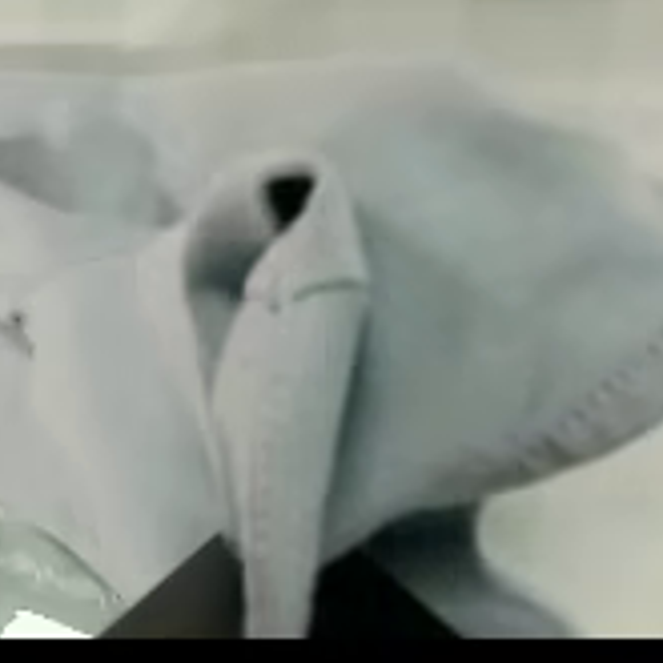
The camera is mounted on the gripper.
**Question:** Camera distance of point (118, 54)?
**Answer:** 297 millimetres

**Question:** If I'm looking through this camera, how far away is point (371, 50)?
**Answer:** 256 millimetres

**Question:** How far back from the lens is point (616, 468)?
**Answer:** 247 millimetres

**Question:** What distance separates point (375, 34) from the camera?
**Answer:** 256 millimetres

**Question:** What distance is point (556, 22) from the camera at?
**Answer:** 233 millimetres

**Question:** In the actual world, point (118, 54) is how far from point (556, 22)?
**Answer:** 141 millimetres

**Question:** What distance separates point (652, 122) from the camera?
**Answer:** 226 millimetres

**Question:** How far does the camera sit from point (656, 600)?
**Answer:** 249 millimetres

